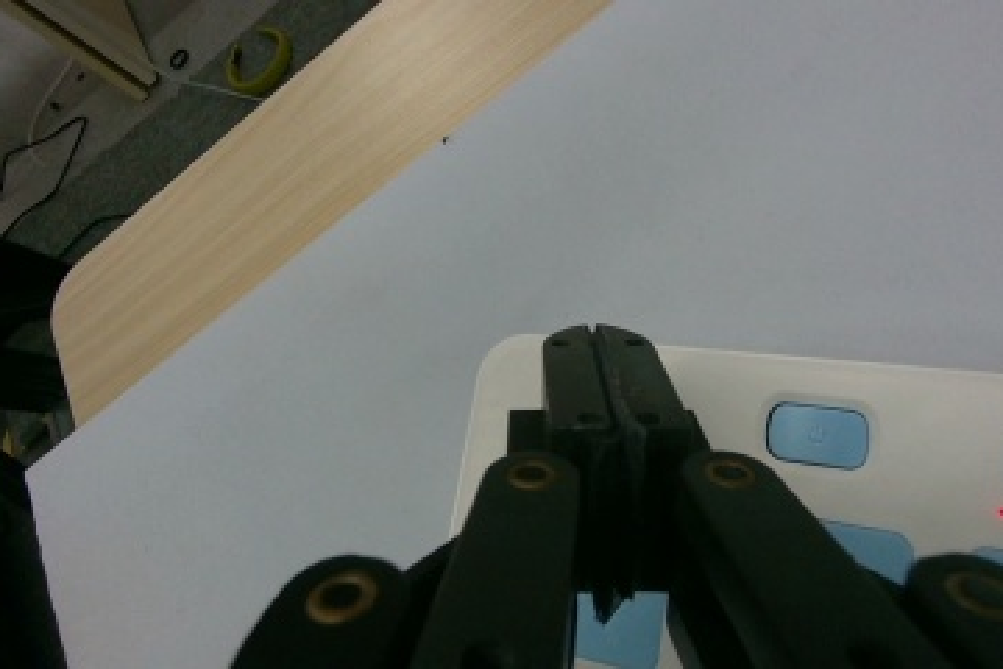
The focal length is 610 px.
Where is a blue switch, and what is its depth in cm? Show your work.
Position in the image: (814, 436)
Edges: (814, 465), (821, 407)
Size in the image = √((821 − 814)² + (465 − 407)²) = 58 px
Actual size ≈ 1.1 cm
Depth = focal length × actual size ÷ size in the image = 610 × 1.1 ÷ 58 = 11.6 cm
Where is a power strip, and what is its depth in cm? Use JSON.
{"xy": [934, 441], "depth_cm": 11.0}
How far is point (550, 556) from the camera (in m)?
0.058
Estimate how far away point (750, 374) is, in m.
0.123
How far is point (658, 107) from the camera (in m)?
0.180
